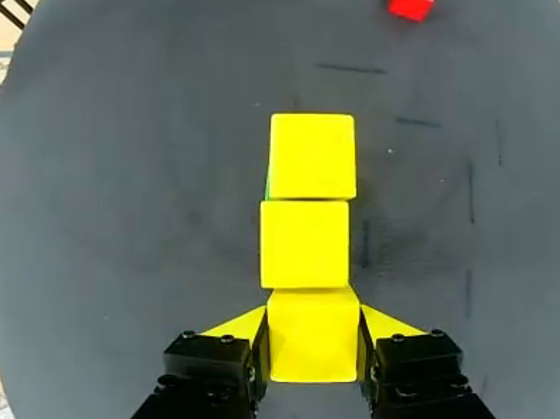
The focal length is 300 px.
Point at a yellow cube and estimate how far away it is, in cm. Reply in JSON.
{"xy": [312, 146], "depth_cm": 10.4}
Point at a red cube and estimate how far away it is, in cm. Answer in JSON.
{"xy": [411, 0], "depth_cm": 19.2}
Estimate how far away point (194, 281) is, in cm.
17.9
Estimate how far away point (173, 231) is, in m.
0.180
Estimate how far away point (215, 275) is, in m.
0.181
